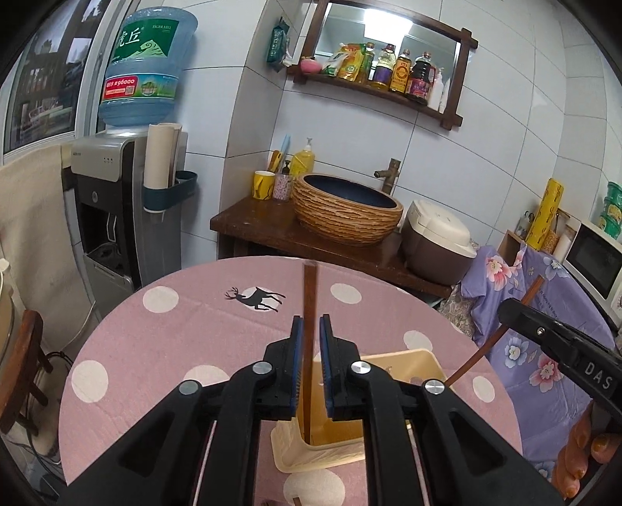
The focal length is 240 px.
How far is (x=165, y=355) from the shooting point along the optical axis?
0.28 meters

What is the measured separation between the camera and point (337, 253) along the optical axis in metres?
0.67

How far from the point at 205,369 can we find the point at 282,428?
16.0cm

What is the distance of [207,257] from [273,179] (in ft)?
1.30

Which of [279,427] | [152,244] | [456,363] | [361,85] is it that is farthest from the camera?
[361,85]

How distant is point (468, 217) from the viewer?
38.47 inches

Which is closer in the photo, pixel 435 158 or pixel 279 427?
pixel 279 427

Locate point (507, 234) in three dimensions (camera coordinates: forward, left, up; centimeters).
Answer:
(94.9, -104.1, 14.3)

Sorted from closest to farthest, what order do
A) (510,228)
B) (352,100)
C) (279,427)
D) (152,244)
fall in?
(279,427) → (152,244) → (352,100) → (510,228)

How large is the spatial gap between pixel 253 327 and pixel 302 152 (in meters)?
0.79

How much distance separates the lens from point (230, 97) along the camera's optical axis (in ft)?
1.81

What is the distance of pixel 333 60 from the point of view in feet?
2.27

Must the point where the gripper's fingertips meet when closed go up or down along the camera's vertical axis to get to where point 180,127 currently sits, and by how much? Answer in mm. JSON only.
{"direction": "up", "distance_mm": 365}

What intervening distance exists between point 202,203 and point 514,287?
3.683 feet

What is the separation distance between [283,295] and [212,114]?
0.59 metres

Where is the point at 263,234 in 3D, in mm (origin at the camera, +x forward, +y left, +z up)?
(674, 139, 76)

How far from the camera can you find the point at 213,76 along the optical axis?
52.0 centimetres

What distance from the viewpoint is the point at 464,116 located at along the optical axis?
75.6 centimetres

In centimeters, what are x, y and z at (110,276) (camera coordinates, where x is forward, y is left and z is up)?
(57.6, 65.8, -5.1)

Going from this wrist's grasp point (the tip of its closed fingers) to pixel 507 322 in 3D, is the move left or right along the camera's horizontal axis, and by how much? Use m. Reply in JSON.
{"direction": "right", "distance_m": 0.132}

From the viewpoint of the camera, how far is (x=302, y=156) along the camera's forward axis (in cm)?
92.3

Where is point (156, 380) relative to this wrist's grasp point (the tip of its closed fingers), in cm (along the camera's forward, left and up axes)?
(10.9, 20.6, -12.4)

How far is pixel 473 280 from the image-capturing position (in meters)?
0.63

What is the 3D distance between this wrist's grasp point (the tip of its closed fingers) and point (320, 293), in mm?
370

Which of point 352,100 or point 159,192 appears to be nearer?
point 159,192

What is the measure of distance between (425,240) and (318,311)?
0.37m

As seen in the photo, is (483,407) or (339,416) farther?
(483,407)
